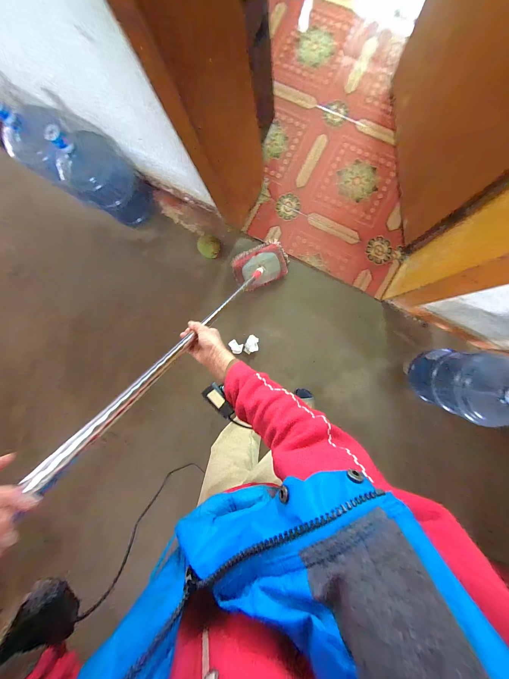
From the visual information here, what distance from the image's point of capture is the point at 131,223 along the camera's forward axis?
1364mm

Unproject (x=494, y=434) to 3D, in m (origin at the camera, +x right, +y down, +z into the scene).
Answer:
(1.109, 0.437, 1.124)

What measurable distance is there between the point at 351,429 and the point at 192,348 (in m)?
1.121

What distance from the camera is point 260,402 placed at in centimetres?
41.2

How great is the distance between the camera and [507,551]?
109.9cm

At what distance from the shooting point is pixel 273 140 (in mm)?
1301

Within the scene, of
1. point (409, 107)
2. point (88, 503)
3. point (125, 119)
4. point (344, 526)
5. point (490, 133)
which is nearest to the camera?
point (344, 526)

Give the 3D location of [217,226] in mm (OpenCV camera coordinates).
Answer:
(-201, -625, 1339)

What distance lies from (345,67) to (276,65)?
14.55 inches

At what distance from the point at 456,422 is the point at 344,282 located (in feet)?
2.960

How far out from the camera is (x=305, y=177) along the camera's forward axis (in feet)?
4.189

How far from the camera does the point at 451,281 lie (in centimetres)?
84.1

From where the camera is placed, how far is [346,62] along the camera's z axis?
1.272 m

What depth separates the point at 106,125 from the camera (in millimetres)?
1055

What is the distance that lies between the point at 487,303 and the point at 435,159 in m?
0.673

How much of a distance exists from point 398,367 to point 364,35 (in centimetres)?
178.1

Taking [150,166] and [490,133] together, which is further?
[150,166]

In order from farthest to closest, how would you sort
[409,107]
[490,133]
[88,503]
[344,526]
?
[88,503]
[409,107]
[490,133]
[344,526]

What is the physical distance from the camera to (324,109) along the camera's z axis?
50.69 inches

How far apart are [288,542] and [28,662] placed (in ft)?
1.072

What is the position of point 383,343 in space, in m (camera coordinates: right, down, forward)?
(0.675, 0.021, 1.270)

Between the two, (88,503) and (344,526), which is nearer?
(344,526)

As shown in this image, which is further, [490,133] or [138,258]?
[138,258]
